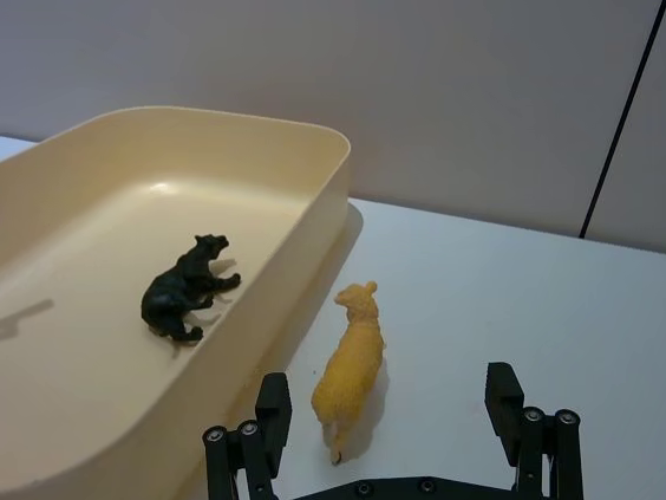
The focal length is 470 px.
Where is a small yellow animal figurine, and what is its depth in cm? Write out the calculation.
Location: (351, 364)
Edge pixels: (330, 451), (370, 281)
Size in the image = √((370 − 330)² + (451 − 281)²) = 175 px
True size ≈ 10.1 cm
Distance = focal length × true size / size in the image = 470 × 10.1 / 175 = 27.1 cm
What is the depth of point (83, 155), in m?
0.416
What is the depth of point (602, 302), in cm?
38.4
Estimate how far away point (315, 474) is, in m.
0.260
